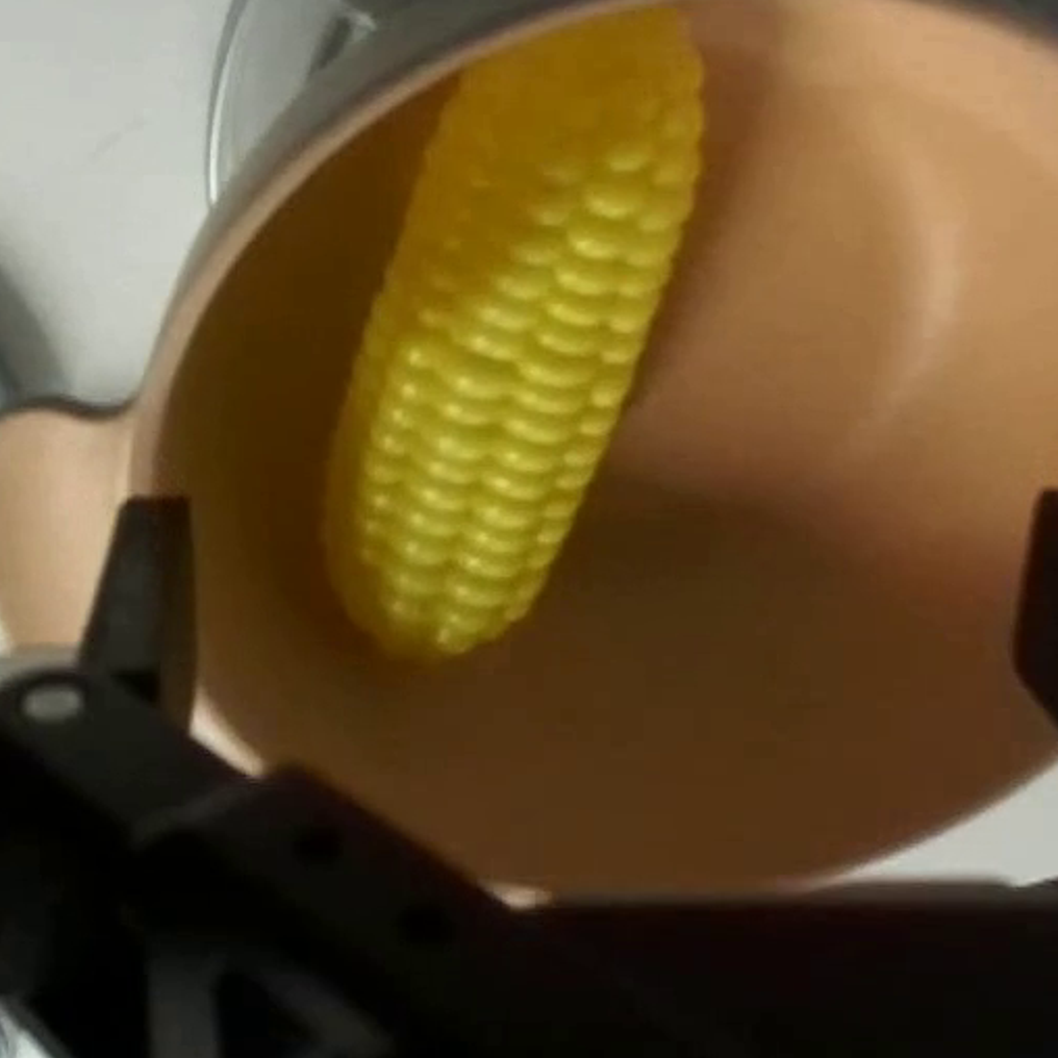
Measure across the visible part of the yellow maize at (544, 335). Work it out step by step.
Actual span ≈ 3.0 cm
Edges: (383, 281), (634, 365)
Apparent span = sqrt((634 - 383)^2 + (365 - 281)^2) = 265 px
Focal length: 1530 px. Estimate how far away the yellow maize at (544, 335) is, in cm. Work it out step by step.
Depth = focal length * actual span / apparent span = 1530 * 3.0 / 265 = 17.3 cm
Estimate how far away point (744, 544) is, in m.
0.211
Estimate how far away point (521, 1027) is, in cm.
7.4
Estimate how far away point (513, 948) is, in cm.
8.1
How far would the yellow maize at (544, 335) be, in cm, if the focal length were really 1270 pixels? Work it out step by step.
Depth = focal length * actual span / apparent span = 1270 * 3.0 / 265 = 14.4 cm
